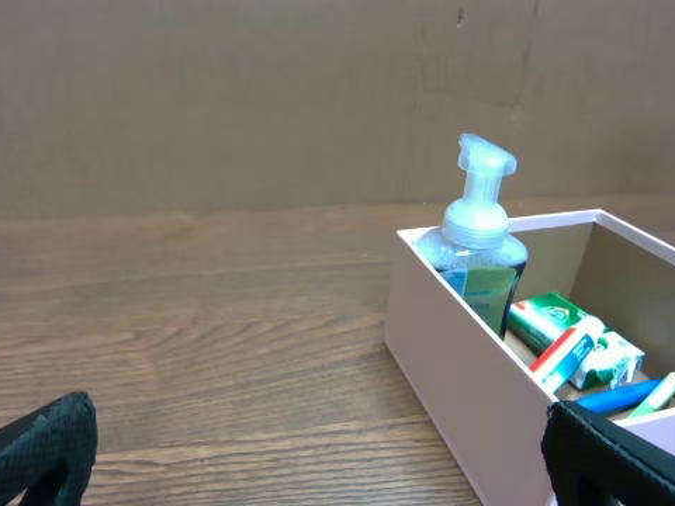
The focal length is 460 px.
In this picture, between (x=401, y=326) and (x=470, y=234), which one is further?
(x=401, y=326)

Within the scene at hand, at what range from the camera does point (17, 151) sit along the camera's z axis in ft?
1.720

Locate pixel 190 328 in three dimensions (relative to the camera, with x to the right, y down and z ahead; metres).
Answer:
(-0.127, 0.065, 0.388)

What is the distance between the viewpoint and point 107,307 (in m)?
0.410

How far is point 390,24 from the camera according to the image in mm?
535

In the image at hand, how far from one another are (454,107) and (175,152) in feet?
1.189

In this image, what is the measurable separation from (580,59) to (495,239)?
0.437m

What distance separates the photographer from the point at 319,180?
0.613 meters

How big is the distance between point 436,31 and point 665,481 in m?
0.573

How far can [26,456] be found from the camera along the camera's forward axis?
72 millimetres

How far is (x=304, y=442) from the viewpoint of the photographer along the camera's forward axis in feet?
0.961

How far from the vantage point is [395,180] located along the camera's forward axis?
0.634 m

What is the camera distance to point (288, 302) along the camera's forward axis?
42.8cm

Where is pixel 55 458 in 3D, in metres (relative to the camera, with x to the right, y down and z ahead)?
(-0.050, 0.037, 0.079)

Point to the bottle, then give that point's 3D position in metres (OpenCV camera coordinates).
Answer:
[481,232], at (0.093, -0.013, 0.300)

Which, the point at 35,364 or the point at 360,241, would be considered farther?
the point at 360,241

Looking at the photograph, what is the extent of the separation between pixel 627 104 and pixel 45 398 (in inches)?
29.86

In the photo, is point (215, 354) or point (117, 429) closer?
point (117, 429)

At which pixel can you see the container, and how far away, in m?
(463,373), 0.261 m
